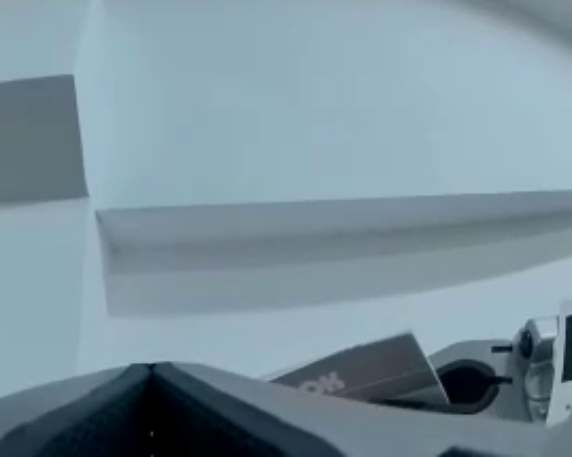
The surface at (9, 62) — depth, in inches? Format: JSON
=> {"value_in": 13.6}
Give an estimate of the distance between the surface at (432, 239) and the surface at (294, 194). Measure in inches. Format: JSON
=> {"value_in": 18.2}
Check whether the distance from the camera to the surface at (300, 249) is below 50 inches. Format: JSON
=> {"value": true}
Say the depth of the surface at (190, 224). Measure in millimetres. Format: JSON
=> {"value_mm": 581}
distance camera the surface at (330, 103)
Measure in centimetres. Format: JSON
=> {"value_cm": 77.7}
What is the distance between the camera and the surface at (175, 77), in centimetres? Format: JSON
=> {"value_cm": 68.5}
